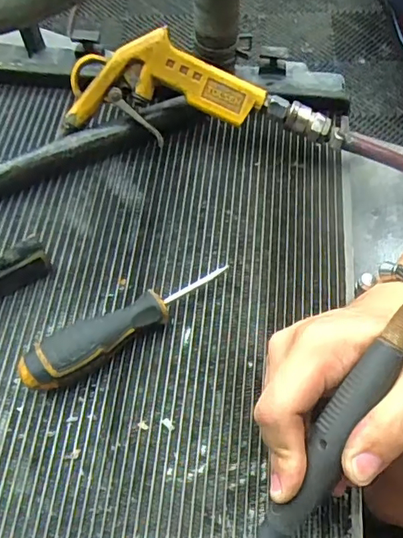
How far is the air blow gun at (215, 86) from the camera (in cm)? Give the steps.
Edge pixels: (62, 117), (343, 130)
Physical size parallel to the image plane ~ 21.9 cm
Size in the image = sqrt((343 - 62)**2 + (130 - 117)**2) = 281 px
Focal length ~ 500 px
Distance from the camera = focal length * physical size / size in the image = 500 * 21.9 / 281 = 39.0 cm
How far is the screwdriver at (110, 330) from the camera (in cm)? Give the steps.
Edge pixels: (17, 372), (228, 267)
Physical size parallel to the image plane ~ 15.6 cm
Size in the image = sqrt((228 - 17)**2 + (372 - 267)**2) = 236 px
Distance from the camera = focal length * physical size / size in the image = 500 * 15.6 / 236 = 33.1 cm
